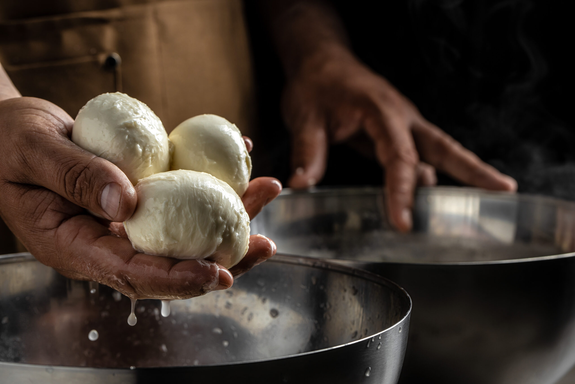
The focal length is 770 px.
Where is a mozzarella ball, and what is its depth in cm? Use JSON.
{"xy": [189, 217], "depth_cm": 41.5}
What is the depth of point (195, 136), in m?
0.47
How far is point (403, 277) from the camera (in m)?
0.48
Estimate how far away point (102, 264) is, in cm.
41.9
